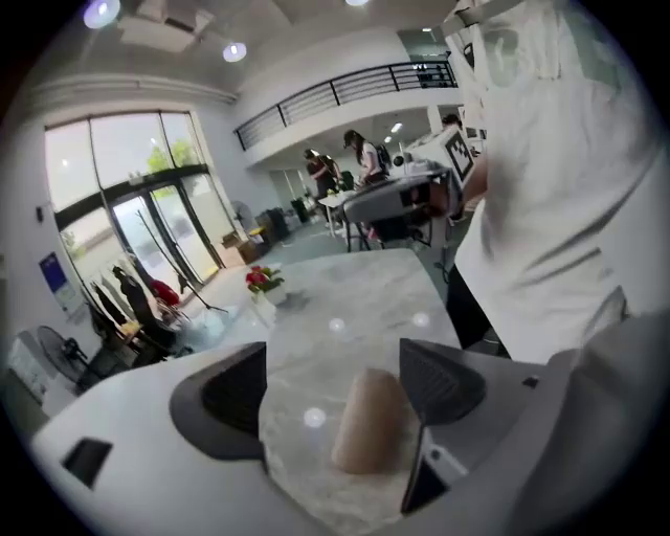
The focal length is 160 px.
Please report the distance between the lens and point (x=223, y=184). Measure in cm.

approximately 352.2 cm

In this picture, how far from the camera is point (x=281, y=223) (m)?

approximately 4.564 m

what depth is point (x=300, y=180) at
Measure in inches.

approximately 214.0 in

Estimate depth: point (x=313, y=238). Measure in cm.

approximately 366.6 cm

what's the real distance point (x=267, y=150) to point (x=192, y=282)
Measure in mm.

approximately 4114 mm

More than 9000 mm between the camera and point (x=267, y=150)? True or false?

false

